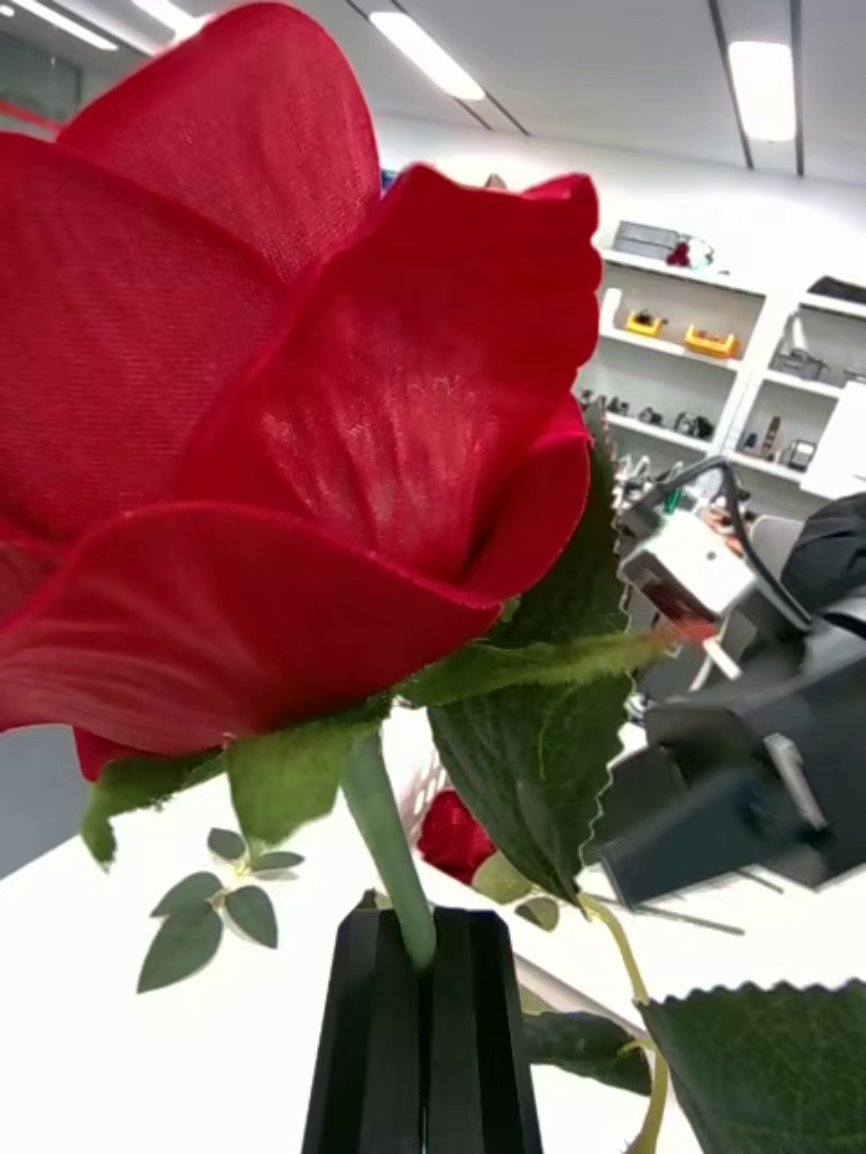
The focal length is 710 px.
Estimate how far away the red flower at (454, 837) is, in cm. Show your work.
True size ≈ 6.4 cm
Edge pixels: (426, 815), (485, 860)
Size in pixels = sqrt((485 - 426)^2 + (860 - 815)^2) = 74 px
Distance = focal length * true size / size in pixels = 710 * 6.4 / 74 = 61.4 cm
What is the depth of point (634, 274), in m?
5.426
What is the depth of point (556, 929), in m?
0.600
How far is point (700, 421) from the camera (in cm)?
523.5
